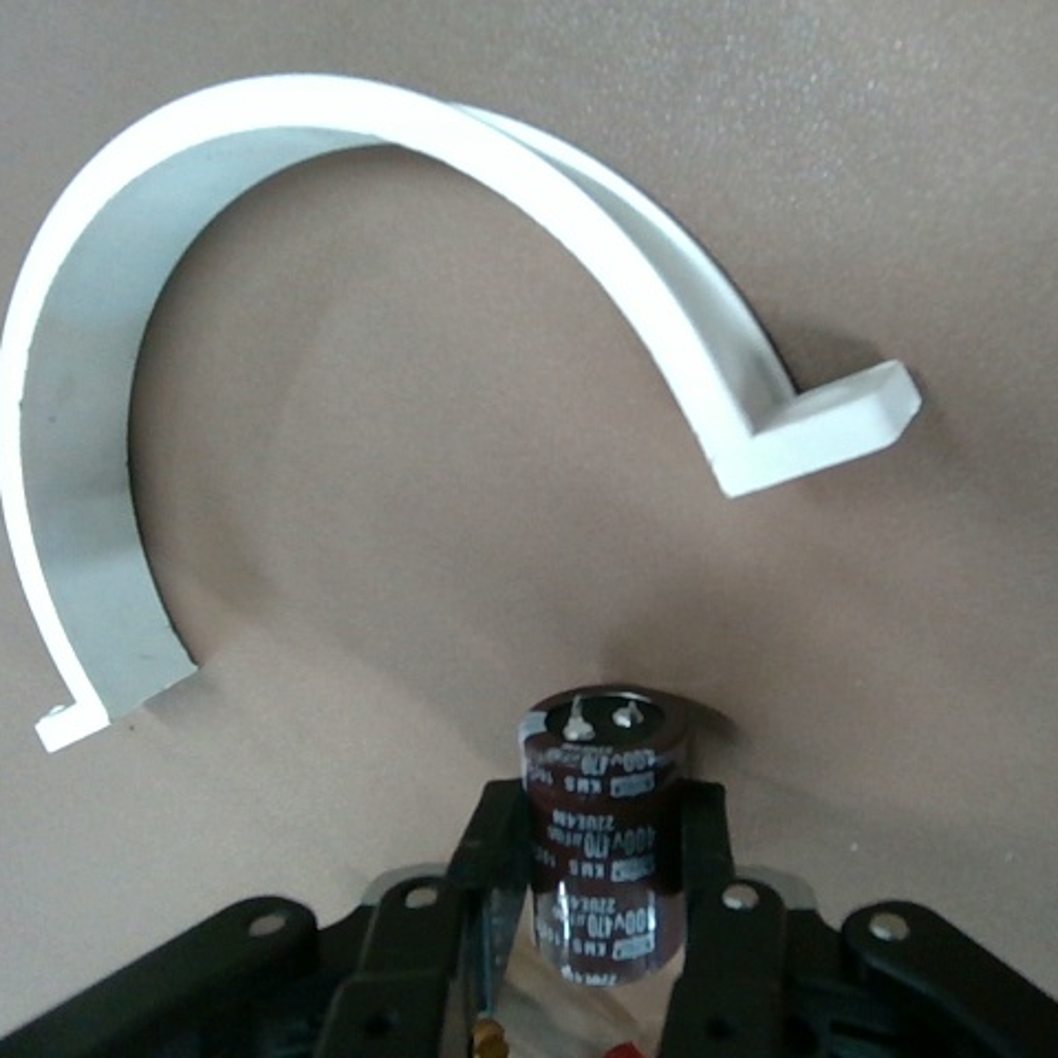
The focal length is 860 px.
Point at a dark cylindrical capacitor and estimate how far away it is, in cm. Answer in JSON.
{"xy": [600, 748], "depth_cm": 14.3}
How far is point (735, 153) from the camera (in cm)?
13.0
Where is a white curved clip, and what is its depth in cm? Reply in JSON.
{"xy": [126, 219], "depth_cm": 14.9}
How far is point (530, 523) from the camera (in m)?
0.162
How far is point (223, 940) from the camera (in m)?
0.106
